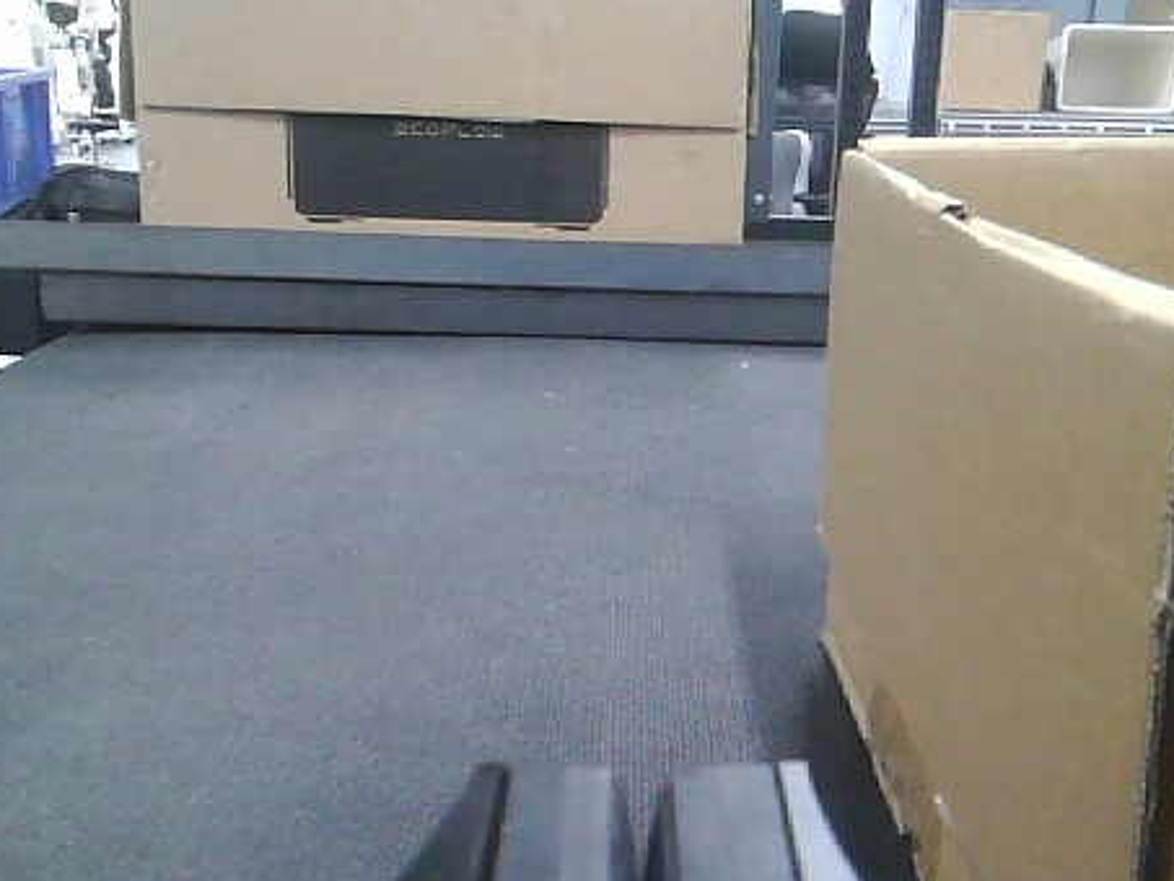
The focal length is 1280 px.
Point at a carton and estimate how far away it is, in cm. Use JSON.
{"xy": [356, 81], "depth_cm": 98.3}
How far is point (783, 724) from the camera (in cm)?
46.4
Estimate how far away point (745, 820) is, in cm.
9.0
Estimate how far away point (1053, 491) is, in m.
0.244
